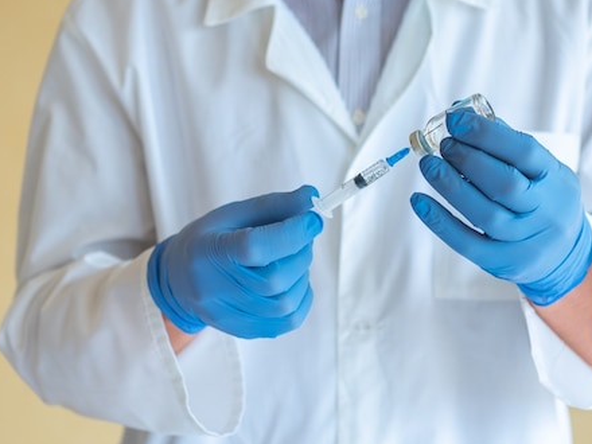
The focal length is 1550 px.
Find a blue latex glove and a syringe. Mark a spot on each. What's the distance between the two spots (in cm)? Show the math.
Blue latex glove: pixel (509, 207), depth ≈ 113.1 cm
Syringe: pixel (355, 185), depth ≈ 114.5 cm
Offset across the image ≈ 11.3 cm
Depth offset = 114.5 - 113.1 = 1.4 cm
Total distance = √(offset across the image² + depth offset²) = √(11.3² + 1.4²) = 11.4 cm
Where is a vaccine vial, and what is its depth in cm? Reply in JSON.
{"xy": [439, 124], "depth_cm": 115.3}
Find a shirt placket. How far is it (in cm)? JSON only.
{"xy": [362, 30], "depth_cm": 130.7}
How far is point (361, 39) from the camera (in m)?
1.307
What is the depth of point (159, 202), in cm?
130.9
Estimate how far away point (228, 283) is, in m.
1.167
